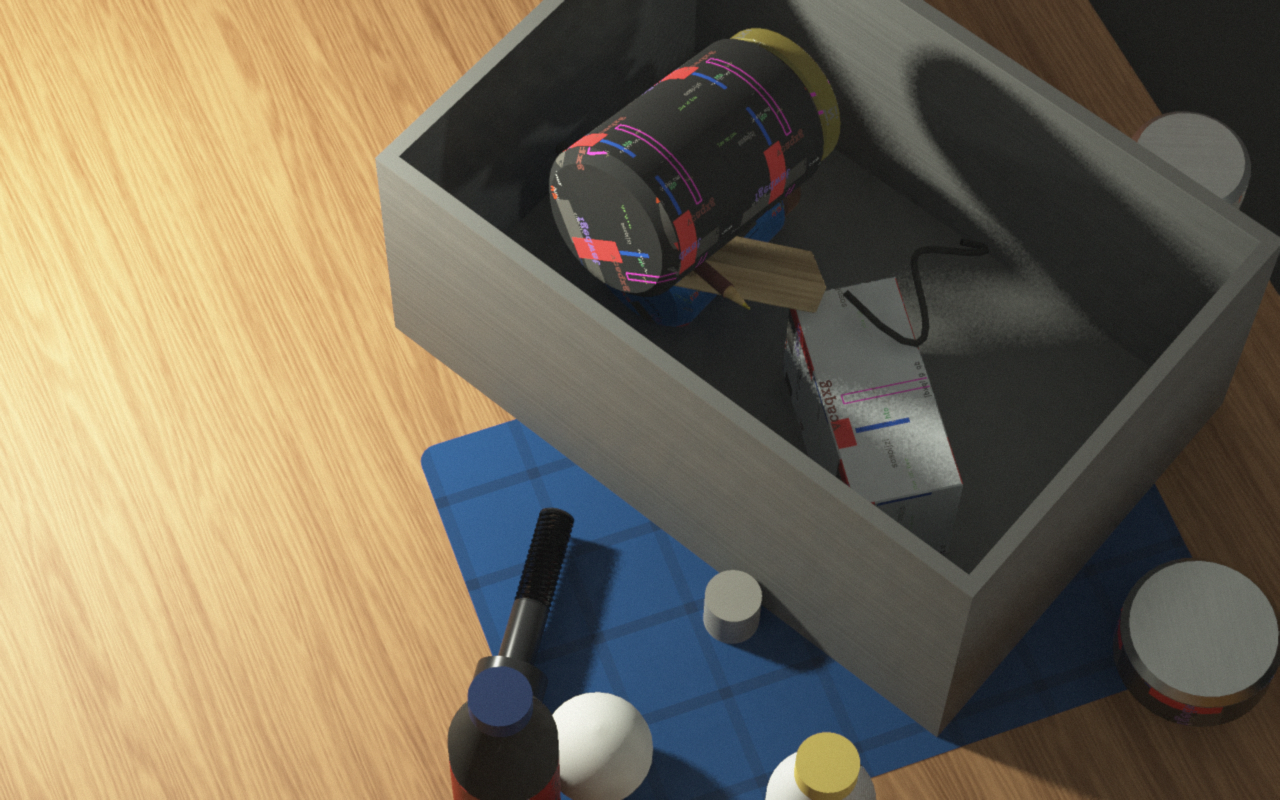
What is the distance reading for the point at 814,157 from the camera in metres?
1.530

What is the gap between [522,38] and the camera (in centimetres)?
156.0

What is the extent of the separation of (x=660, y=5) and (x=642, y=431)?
277 millimetres

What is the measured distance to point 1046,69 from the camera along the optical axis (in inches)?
69.37

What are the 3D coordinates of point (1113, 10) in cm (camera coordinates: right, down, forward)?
(39.4, -32.4, 249.2)

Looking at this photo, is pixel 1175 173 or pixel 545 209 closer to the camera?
pixel 1175 173

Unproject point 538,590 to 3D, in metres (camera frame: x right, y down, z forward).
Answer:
(-0.053, 0.099, 1.563)

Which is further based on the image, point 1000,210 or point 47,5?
point 47,5

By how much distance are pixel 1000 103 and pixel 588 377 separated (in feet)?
0.865

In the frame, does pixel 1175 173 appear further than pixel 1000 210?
No

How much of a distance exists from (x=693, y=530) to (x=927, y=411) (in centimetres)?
13.9

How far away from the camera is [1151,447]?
1555 mm

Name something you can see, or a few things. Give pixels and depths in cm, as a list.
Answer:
- bottle [503,741]: 139.1 cm
- ball [602,747]: 149.2 cm

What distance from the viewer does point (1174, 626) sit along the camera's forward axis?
1.550 metres

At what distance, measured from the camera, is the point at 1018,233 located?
1.657 m

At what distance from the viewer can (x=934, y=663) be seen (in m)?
1.491

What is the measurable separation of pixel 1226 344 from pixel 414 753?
0.470m

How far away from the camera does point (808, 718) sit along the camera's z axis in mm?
1560
